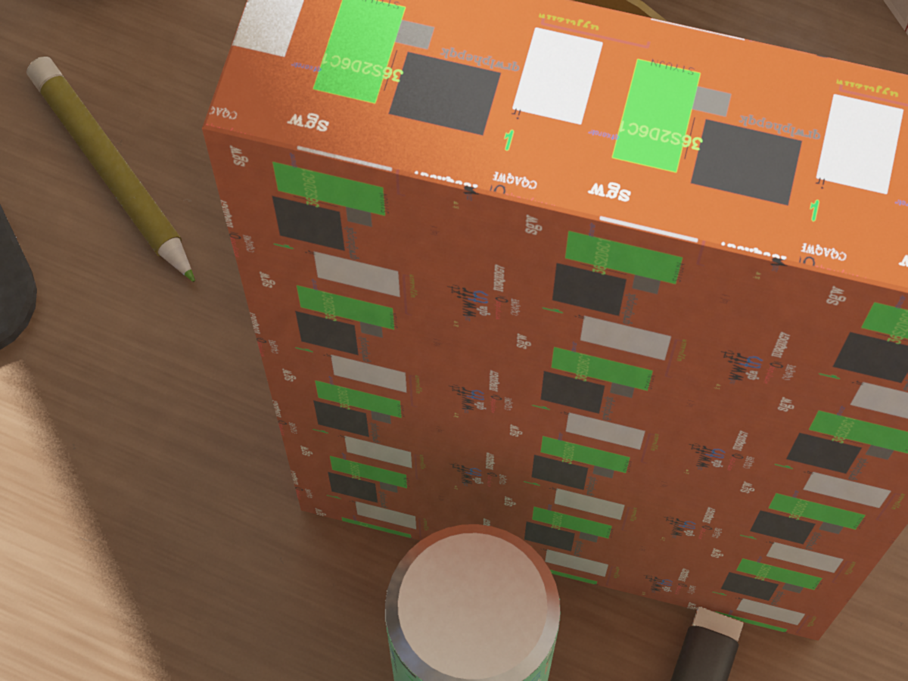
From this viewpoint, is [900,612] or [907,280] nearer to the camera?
[907,280]

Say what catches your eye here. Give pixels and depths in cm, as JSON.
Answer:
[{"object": "marker", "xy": [109, 163], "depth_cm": 76.1}]

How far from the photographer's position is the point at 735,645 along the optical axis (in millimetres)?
687

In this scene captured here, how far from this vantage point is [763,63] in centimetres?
44.4

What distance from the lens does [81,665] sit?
696 millimetres

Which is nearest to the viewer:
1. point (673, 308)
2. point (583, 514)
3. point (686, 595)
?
point (673, 308)

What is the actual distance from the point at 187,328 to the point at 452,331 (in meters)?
0.256

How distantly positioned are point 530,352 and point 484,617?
0.317 feet

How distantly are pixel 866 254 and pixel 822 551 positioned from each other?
199 millimetres

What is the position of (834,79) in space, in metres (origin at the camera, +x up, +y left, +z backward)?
(0.061, -0.089, -0.443)

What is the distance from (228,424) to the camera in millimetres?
732

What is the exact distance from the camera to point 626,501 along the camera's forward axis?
1.993 ft

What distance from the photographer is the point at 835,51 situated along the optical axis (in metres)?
0.794

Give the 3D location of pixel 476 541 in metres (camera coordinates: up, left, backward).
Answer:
(-0.061, -0.007, -0.575)

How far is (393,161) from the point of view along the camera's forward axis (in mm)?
435

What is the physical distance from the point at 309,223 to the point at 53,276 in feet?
1.014

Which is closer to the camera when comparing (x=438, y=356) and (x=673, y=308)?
(x=673, y=308)

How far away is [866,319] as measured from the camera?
441 millimetres
